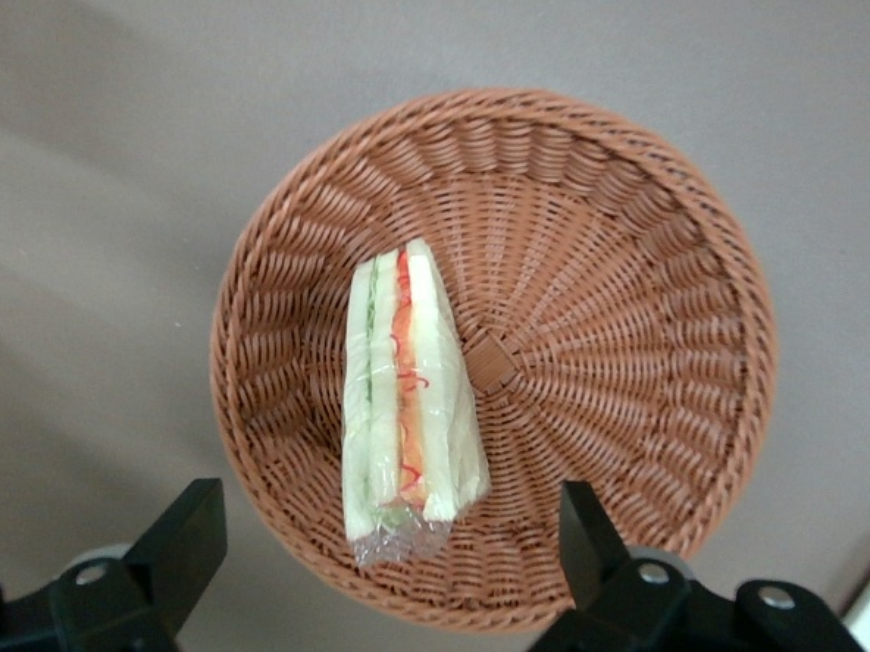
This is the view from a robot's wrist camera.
Is the round reddish-brown woven wicker basket at (x=612, y=285) to the right of the triangular white-bread sandwich at (x=407, y=392) or to the left of it, in the image?
right
Does forward motion of 200 mm put the gripper's fingertips on the near side of the point level with the round reddish-brown woven wicker basket at (x=612, y=285)?
no
is the triangular white-bread sandwich at (x=407, y=392) down or up from the round reddish-brown woven wicker basket at (x=612, y=285) in the frame
down
